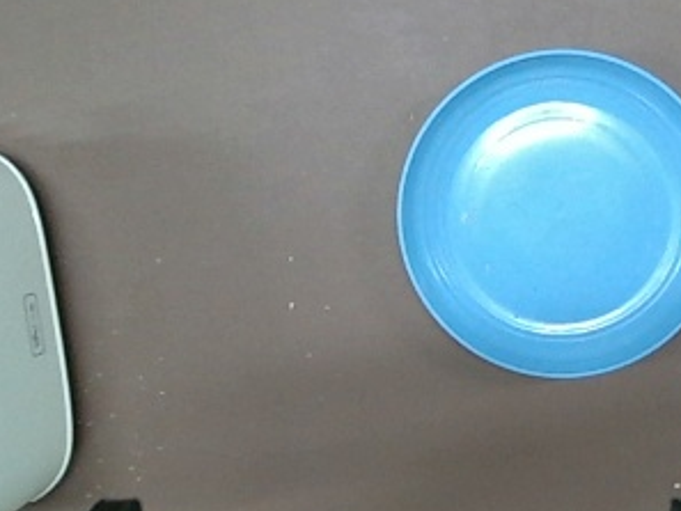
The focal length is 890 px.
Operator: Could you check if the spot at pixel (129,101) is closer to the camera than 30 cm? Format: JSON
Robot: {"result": false}
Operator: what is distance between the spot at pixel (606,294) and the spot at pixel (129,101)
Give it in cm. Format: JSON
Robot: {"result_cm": 32.7}
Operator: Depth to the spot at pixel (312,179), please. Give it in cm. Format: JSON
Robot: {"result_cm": 57.2}
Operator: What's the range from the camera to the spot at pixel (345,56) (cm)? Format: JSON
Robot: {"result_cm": 55.9}
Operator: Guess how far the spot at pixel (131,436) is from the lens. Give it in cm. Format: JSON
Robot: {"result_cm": 61.1}
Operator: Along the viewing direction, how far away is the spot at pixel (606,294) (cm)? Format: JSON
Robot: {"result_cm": 53.7}
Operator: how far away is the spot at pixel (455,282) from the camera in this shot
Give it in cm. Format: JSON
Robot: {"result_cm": 55.1}
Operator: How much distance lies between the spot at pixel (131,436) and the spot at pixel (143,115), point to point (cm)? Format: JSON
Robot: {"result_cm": 20.8}
